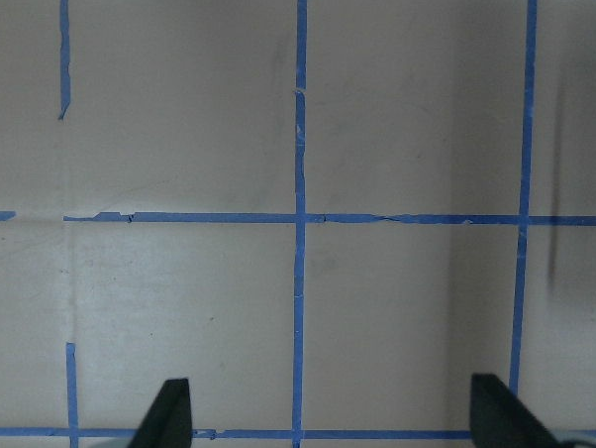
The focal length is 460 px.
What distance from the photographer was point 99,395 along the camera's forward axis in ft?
1.645

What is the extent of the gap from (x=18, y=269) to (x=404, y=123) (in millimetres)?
437

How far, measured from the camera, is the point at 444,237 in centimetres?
49.2

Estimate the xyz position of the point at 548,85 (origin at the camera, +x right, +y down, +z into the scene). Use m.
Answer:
(0.261, -0.144, 0.479)

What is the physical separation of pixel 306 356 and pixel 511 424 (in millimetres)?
396

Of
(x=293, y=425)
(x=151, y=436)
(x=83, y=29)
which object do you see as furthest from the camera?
(x=293, y=425)

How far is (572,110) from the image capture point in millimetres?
482

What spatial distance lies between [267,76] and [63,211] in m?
0.257

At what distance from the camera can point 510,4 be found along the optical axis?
47.1cm

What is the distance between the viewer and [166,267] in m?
0.490

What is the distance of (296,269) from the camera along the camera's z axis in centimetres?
49.2

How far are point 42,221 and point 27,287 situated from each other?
0.242ft

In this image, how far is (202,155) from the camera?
0.480m

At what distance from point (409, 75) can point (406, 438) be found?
39.1cm

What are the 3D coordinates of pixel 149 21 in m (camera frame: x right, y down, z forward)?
(-0.152, -0.207, 0.467)

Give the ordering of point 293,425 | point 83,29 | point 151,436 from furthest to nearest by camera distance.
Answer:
1. point 293,425
2. point 83,29
3. point 151,436

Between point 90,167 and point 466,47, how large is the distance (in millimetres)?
410

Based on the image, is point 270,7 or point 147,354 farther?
point 147,354

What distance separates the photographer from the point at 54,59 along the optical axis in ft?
1.538

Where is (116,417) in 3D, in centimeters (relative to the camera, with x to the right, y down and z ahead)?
(-19.9, 21.2, 50.4)

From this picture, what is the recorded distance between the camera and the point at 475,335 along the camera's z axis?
50.2 cm

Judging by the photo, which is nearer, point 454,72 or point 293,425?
point 454,72
